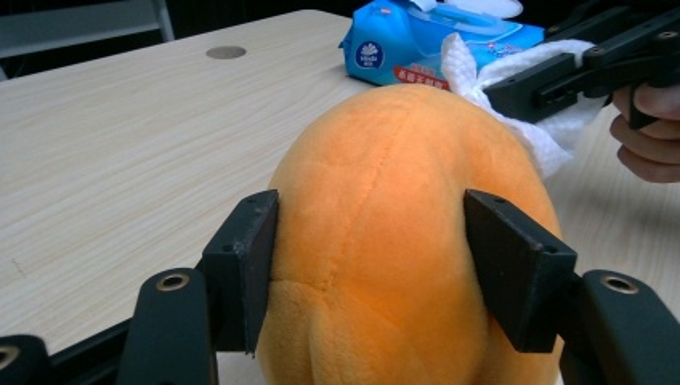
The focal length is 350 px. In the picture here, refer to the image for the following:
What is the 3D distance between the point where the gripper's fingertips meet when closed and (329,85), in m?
0.29

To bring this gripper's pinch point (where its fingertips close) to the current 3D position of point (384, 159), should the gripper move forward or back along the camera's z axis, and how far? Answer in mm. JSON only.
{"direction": "back", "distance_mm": 28}

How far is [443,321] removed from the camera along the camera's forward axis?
8.2 cm

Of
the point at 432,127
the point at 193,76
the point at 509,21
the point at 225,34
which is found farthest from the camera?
the point at 225,34

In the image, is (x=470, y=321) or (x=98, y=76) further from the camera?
(x=98, y=76)

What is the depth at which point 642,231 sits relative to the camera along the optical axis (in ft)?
0.75

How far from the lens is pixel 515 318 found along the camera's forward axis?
74 mm

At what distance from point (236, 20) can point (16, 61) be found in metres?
1.04

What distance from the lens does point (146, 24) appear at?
5.557ft

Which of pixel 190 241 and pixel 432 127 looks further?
pixel 190 241

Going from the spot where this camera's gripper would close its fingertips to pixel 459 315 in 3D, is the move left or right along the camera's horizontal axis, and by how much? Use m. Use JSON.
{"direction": "right", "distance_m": 0.019}

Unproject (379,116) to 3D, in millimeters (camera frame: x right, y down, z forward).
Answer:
(11, -21, 96)

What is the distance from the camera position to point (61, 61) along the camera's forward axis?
1667 mm

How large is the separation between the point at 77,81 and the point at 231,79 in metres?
0.16

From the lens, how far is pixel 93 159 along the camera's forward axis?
261 millimetres

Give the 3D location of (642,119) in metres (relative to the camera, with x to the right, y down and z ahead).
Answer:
(0.143, -0.035, 0.164)

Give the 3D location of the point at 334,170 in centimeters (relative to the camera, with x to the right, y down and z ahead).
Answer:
(-0.1, -0.6, 8.9)

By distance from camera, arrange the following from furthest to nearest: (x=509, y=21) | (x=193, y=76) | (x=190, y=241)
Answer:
(x=193, y=76) > (x=509, y=21) > (x=190, y=241)

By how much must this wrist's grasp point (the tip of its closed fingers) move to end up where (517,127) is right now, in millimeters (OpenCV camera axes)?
(67, -36, 36)

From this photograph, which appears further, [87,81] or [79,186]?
[87,81]

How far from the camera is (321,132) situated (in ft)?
0.33

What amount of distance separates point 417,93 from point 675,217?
25.2cm

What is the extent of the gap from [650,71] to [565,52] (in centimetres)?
3.2

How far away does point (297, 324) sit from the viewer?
80mm

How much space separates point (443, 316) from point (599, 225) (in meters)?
0.21

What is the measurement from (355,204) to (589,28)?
173 mm

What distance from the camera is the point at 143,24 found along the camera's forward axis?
5.528 feet
